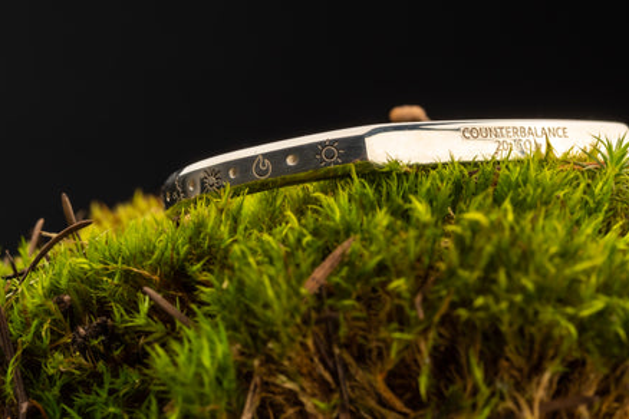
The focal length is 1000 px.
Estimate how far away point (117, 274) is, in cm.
12.2
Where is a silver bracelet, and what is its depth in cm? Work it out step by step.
Location: (387, 149)
Edge pixels: (167, 180), (628, 128)
Size in pixels = sqrt((628 - 167)^2 + (180 - 128)^2) = 464 px
Physical size ≈ 6.5 cm
Depth = focal length * physical size / size in pixels = 1000 * 6.5 / 464 = 14.0 cm
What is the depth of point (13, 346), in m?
0.123
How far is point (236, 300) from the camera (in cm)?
10.7
